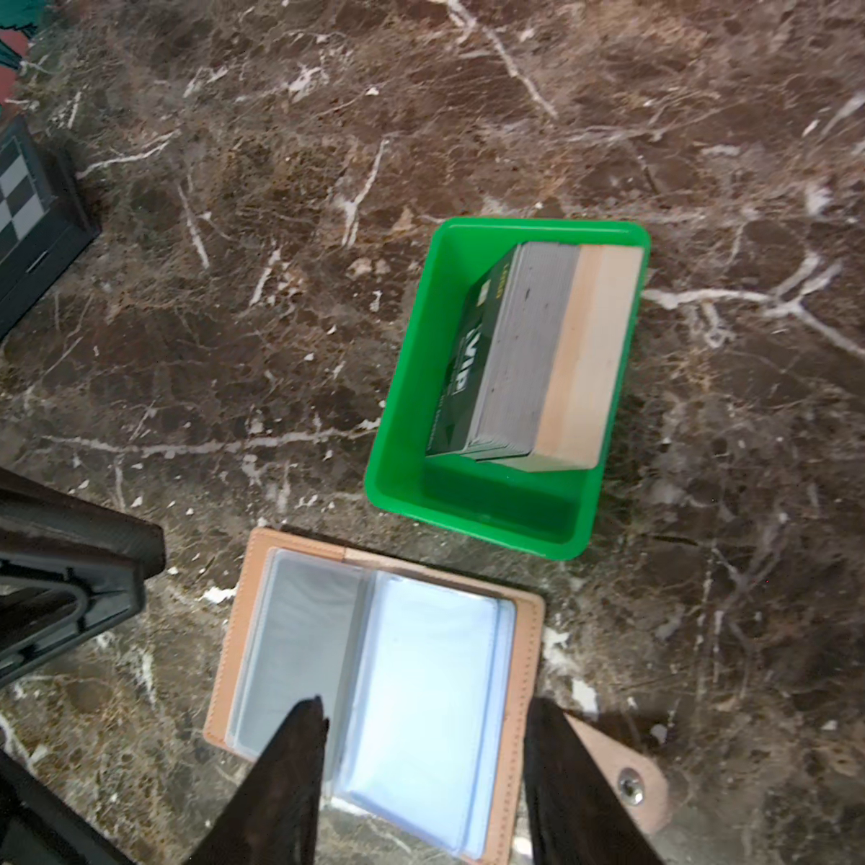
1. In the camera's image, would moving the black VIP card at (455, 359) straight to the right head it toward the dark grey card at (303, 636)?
No.
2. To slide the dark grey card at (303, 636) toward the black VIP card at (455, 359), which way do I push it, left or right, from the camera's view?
Right.
